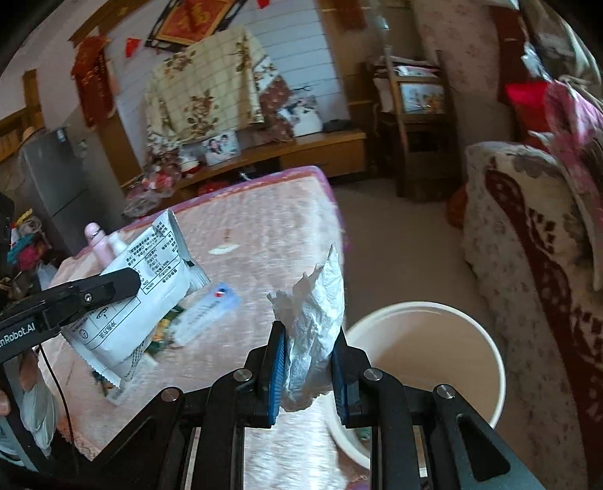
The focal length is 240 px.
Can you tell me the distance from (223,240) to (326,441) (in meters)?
0.43

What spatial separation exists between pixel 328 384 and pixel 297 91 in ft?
5.79

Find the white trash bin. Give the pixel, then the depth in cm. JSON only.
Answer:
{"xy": [490, 342], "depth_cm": 24.7}

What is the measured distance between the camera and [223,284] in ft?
1.13

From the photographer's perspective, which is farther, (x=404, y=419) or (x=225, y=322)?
(x=225, y=322)

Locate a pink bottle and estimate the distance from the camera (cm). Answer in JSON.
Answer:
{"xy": [96, 241], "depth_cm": 49.1}

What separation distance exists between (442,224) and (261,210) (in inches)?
37.58

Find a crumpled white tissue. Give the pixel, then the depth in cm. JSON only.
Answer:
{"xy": [317, 304], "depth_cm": 9.6}

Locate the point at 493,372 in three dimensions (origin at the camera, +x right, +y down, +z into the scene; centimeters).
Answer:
(27.6, 17.1, 22.1)

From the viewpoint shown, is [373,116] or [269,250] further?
[373,116]

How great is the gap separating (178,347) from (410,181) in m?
1.32

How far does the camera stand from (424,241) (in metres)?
1.02

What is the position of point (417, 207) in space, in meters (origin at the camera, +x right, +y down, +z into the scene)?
(0.660, -0.225, 1.252)

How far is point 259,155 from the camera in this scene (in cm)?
145.0

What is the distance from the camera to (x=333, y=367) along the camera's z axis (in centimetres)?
8.8

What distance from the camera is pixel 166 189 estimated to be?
146.3 cm

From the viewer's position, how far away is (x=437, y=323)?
0.33m

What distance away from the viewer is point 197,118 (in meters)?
1.43

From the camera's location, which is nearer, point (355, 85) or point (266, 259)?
point (266, 259)

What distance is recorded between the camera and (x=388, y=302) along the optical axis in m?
0.81

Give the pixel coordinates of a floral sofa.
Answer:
[533, 245]
